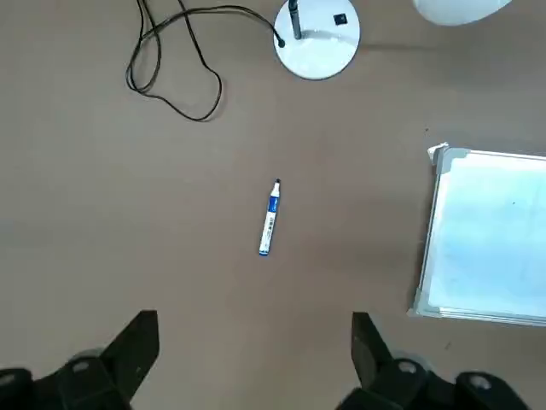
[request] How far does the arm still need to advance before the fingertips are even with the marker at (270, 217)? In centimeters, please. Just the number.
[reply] 41.9
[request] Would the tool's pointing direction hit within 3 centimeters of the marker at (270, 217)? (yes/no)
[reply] Yes
